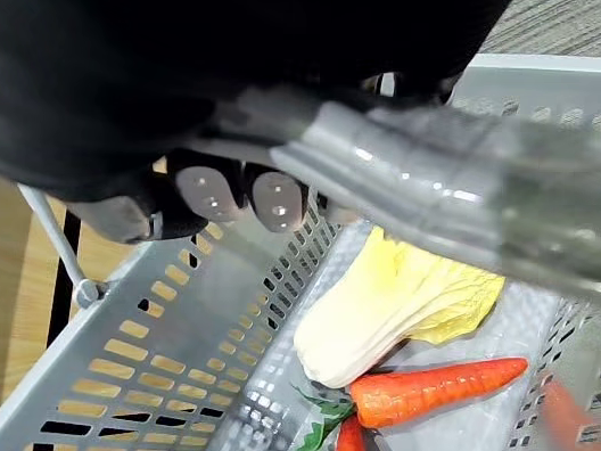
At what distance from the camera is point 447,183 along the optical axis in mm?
57

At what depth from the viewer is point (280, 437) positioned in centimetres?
27.7

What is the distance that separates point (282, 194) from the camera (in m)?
0.087

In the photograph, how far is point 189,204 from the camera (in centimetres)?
9.2

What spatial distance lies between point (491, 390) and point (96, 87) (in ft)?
0.915

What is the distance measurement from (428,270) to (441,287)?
0.60 inches

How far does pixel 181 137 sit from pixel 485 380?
0.257m

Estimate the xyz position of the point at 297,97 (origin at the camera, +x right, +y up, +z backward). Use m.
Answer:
(-0.001, 0.023, -0.063)

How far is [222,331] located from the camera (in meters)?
0.270

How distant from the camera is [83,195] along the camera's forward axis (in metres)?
0.074

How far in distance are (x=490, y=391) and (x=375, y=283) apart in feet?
0.346

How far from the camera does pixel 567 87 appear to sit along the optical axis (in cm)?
19.2

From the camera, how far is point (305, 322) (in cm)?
28.5

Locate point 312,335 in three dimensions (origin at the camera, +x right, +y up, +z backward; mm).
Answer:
(10, -91, -283)

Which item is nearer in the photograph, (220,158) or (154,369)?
(220,158)

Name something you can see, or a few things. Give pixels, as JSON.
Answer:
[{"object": "clear basket handle", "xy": [466, 196]}]

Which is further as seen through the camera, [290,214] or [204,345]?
[204,345]

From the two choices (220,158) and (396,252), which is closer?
(220,158)
